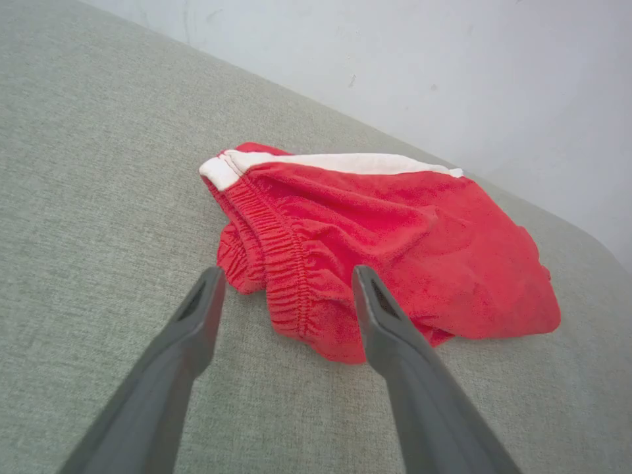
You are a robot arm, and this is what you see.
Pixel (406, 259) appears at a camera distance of 7.9 inches.
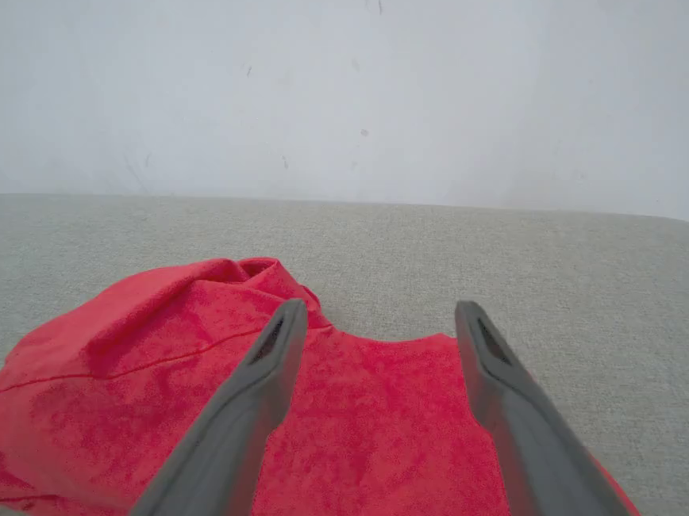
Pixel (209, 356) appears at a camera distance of 7.6 inches.
